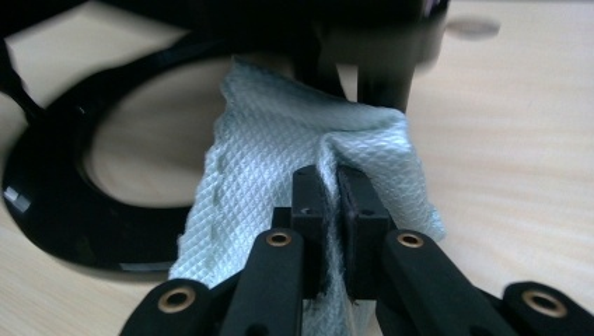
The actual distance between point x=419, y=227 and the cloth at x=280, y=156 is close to fifty-five millimetres.
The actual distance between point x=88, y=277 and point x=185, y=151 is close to ninety-five millimetres.
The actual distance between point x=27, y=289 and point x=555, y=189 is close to two hundred eighty-one millimetres.
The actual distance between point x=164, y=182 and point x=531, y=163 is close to two hundred twenty-three millimetres.
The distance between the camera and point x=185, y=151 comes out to two hundred fifteen millimetres.
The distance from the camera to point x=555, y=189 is one hundred sixty-two millimetres.
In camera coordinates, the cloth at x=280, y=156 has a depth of one hundred seven millimetres.
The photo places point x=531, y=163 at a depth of one hundred seventy-six millimetres.
